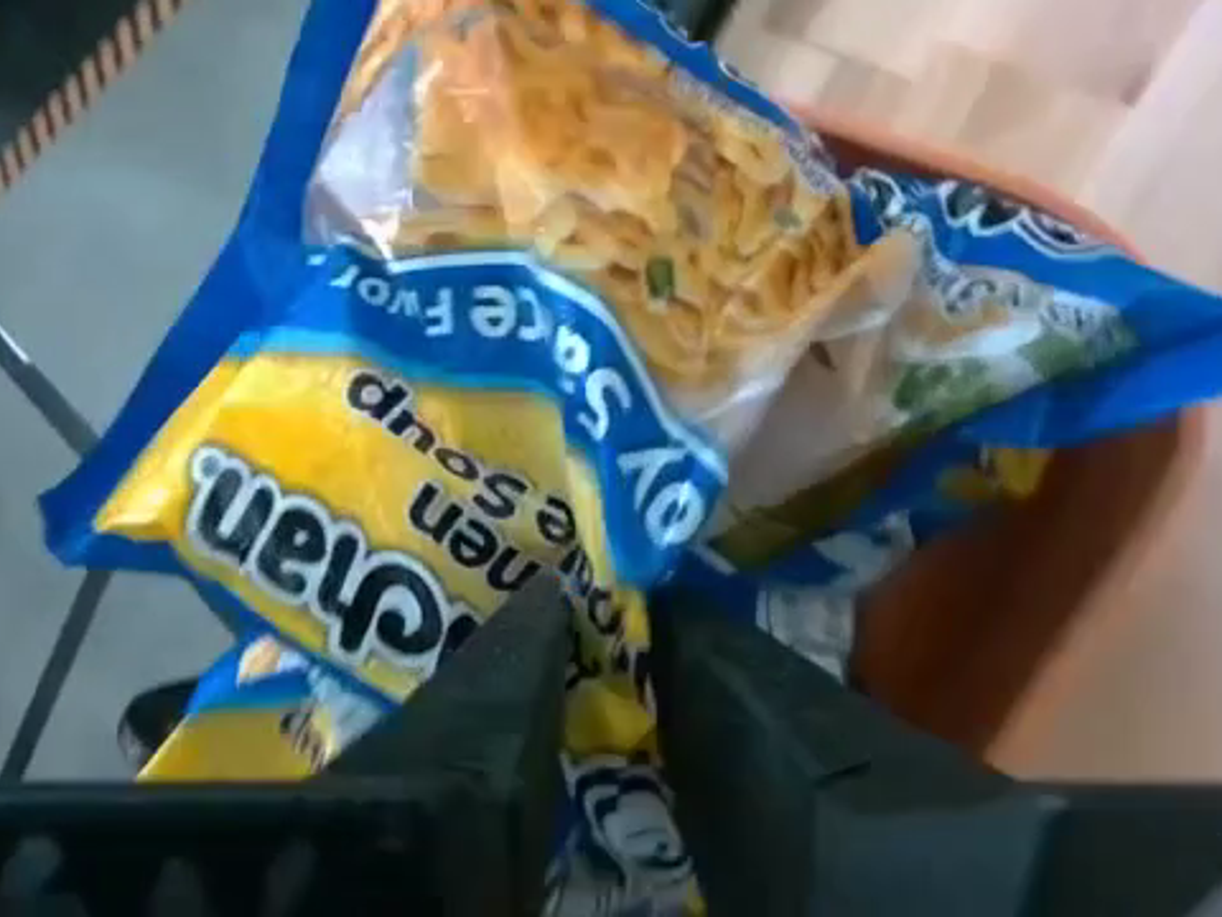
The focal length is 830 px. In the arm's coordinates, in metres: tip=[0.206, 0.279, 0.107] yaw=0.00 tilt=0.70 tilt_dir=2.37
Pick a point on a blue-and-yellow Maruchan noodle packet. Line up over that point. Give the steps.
Blue-and-yellow Maruchan noodle packet: at (551, 383)
Where the gripper would land: (607, 610)
Error right in the image ≈ -0.001 m
Error up in the image ≈ 0.029 m
Image right, in the arm's axes = (cos(yaw), sin(yaw)) = (cos(0.00), sin(0.00)) = (1.000, 0.000)
Image up, in the arm's axes = (-sin(yaw), cos(yaw)) = (0.000, 1.000)
Move = error right × image right + error up × image up = -0.001 × (1.000, 0.000) + 0.029 × (0.000, 1.000) = (-0.001, 0.029) m
Target = tip + move = (0.206, 0.279) + (-0.001, 0.029) = (0.205, 0.308) m
Distance to move = √((-0.001)² + 0.029²) = 0.029 m
Lined up to begin with (within 0.02 m)? 0.029 ≥ 0.02, so no
